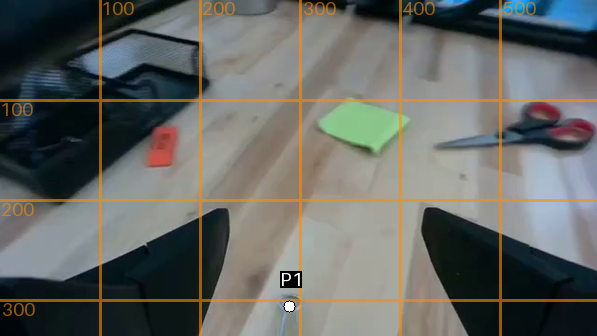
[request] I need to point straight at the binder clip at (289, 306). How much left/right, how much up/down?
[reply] left: 17 millimeters, then down: 90 millimeters
